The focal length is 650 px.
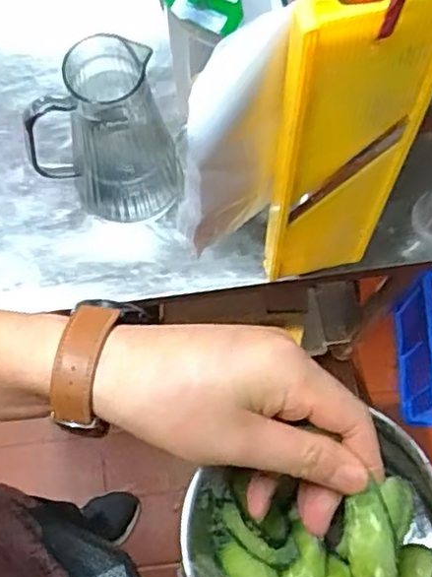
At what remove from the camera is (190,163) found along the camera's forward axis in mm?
468

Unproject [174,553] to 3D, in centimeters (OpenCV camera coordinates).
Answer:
(-9.0, 57.4, 137.1)

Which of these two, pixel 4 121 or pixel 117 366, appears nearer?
pixel 117 366

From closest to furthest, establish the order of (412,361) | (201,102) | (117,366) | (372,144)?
(117,366) → (201,102) → (372,144) → (412,361)

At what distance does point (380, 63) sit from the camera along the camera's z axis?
42.4 centimetres

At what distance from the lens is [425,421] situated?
1.352 meters

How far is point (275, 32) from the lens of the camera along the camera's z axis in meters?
0.415

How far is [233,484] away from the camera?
14.85 inches

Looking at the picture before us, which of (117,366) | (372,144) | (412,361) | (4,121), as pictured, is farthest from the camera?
(412,361)

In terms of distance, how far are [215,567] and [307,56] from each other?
30.4cm

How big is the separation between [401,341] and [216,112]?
3.388ft

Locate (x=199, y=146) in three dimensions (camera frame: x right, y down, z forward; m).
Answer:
(-0.012, -0.098, 0.457)

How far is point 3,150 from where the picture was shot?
824mm

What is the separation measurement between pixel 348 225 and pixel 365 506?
0.352 m

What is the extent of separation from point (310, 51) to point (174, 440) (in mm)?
240

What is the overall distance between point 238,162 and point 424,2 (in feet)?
0.502

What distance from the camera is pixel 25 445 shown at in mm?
1407

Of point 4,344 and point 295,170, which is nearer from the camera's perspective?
point 4,344

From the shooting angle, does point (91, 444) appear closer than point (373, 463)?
No

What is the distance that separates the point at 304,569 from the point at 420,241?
1.695 ft

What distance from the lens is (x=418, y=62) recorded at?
428 mm

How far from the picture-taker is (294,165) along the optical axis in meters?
0.509

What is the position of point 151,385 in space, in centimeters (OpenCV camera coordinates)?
(-3.0, 4.5, 29.7)
